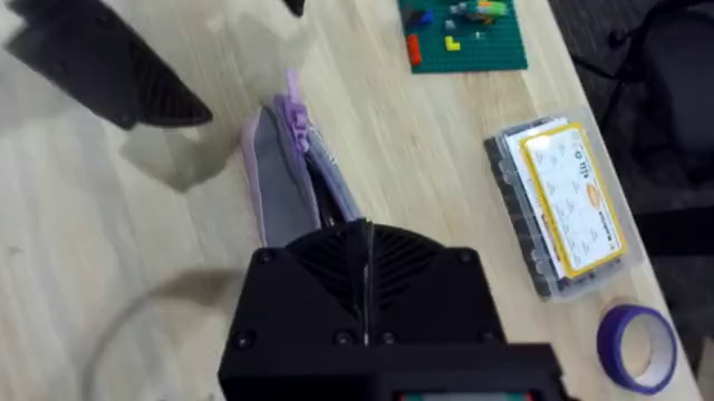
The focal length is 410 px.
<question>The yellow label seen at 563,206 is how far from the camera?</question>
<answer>Somewhere near 17.6 in.</answer>
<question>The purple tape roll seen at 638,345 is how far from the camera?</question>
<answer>Somewhere near 19.4 in.</answer>
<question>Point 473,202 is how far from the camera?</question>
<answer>Somewhere near 18.0 in.</answer>
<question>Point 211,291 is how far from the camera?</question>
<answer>Somewhere near 14.2 in.</answer>
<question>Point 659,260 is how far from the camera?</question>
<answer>Somewhere near 65.6 in.</answer>
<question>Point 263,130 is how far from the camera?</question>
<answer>Somewhere near 14.0 in.</answer>
